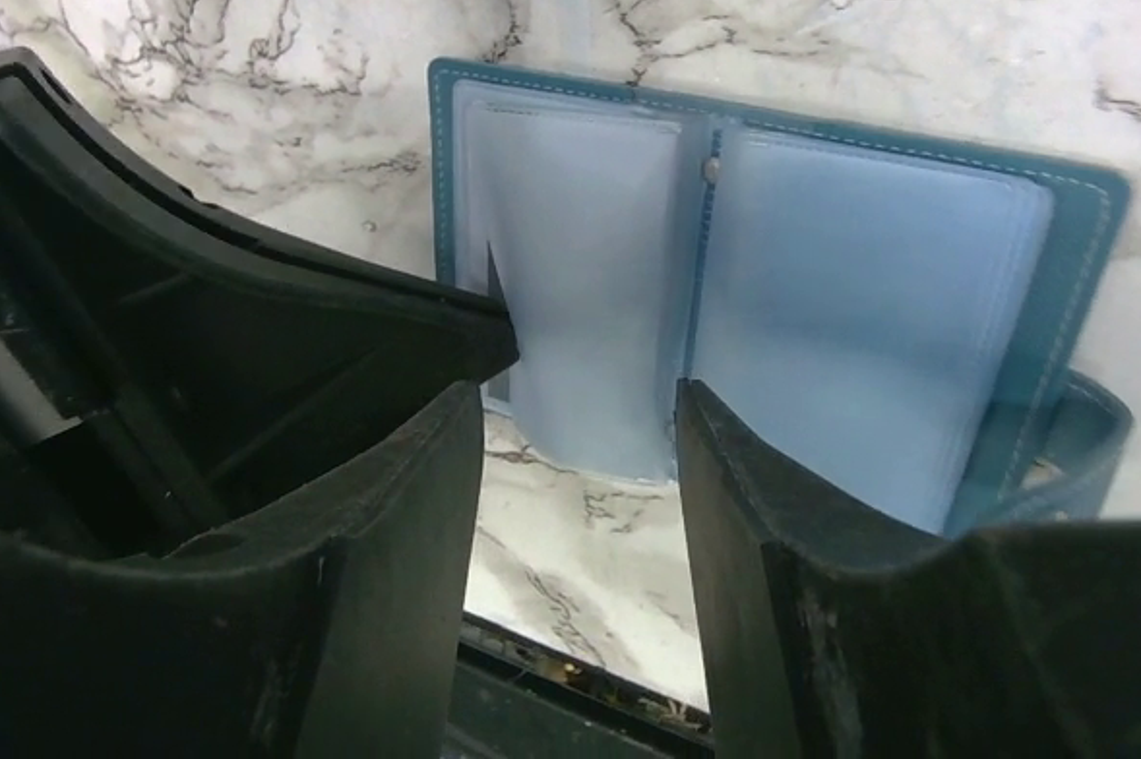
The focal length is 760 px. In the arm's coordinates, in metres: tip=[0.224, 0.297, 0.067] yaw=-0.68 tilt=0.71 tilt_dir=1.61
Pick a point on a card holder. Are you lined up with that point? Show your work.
Card holder: pixel (876, 289)
Where the gripper would land if lowered straight down: (679, 315)
Gap right in the picture ~ 0.045 m
Gap up in the picture ~ 0.014 m
Picture right, in the arm's axes = (cos(yaw), sin(yaw)) = (cos(-0.68), sin(-0.68)) = (0.778, -0.629)
Picture up, in the arm's axes = (-sin(yaw), cos(yaw)) = (0.629, 0.778)
Move = gap right * picture right + gap up * picture up = 0.045 * (0.778, -0.629) + 0.014 * (0.629, 0.778) = (0.044, -0.017) m
Target = tip + move = (0.224, 0.297) + (0.044, -0.017) = (0.268, 0.280) m
Distance to move = sqrt(0.044**2 + (-0.017)**2) = 0.047 m
Lined up (within 0.02 m)? 0.047 >= 0.02, so no
